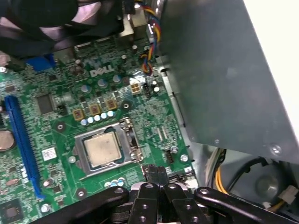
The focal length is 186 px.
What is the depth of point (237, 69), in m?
0.09
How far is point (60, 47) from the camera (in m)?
0.16
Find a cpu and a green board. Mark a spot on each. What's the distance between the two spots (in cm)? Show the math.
Cpu: at (100, 149), depth ≈ 19.7 cm
Green board: at (56, 117), depth ≈ 20.1 cm
Difference across the image ≈ 6.0 cm
Depth difference = 20.1 − 19.7 = 0.4 cm
Distance = √(difference across the image² + depth difference²) = √(6.0² + 0.4²) = 6.0 cm
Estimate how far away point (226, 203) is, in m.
0.09
